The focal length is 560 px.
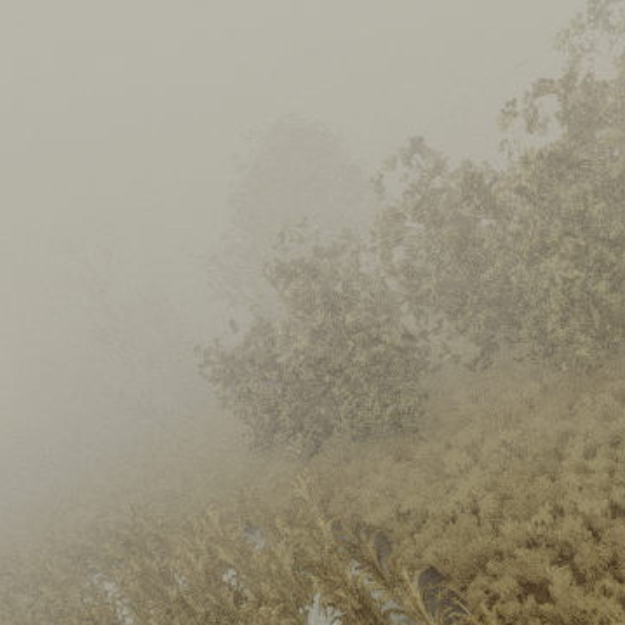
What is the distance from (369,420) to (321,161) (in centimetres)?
2333

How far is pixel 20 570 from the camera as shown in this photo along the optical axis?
20615mm

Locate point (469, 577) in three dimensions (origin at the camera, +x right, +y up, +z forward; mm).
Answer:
(2639, -4445, 8890)

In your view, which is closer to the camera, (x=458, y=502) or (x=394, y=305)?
(x=458, y=502)

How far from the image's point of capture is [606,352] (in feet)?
38.4

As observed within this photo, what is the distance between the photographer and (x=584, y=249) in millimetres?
11479

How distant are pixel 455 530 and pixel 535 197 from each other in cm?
695

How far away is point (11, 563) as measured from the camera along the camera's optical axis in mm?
21819

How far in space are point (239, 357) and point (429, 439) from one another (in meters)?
9.07

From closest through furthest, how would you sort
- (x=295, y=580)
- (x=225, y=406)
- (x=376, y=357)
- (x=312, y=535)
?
1. (x=295, y=580)
2. (x=312, y=535)
3. (x=376, y=357)
4. (x=225, y=406)

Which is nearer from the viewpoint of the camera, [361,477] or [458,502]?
[458,502]

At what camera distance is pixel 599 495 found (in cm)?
873

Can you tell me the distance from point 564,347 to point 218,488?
45.3ft

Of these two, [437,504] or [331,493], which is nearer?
[437,504]

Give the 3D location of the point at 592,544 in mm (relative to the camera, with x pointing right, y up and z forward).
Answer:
(4246, -3510, 7940)

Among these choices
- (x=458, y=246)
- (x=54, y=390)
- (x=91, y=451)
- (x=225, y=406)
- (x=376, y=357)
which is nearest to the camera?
(x=458, y=246)

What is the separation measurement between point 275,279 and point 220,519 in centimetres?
749

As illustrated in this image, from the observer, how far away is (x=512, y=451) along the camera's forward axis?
464 inches

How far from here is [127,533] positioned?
1741 cm

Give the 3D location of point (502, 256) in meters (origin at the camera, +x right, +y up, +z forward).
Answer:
(4.75, 1.34, 13.68)

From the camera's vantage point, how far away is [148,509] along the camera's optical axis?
58.0ft
